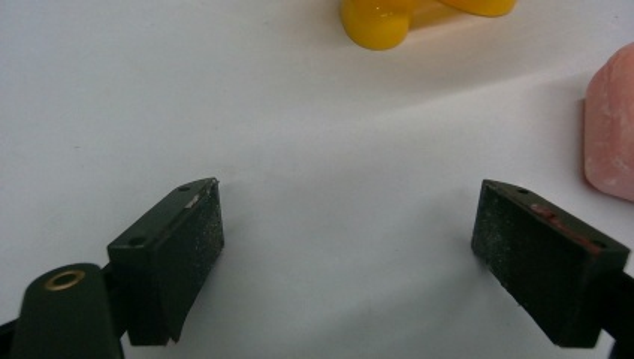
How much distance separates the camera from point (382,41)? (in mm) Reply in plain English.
The camera is separated from point (382,41) by 139 mm.
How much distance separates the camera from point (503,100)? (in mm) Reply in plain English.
The camera is separated from point (503,100) by 129 mm.
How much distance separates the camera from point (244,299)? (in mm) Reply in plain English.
The camera is separated from point (244,299) by 93 mm.
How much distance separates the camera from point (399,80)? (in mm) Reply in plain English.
The camera is separated from point (399,80) by 133 mm.
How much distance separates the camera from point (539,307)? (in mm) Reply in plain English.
The camera is separated from point (539,307) by 69 mm.
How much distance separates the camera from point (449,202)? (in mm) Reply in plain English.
The camera is separated from point (449,202) by 107 mm.
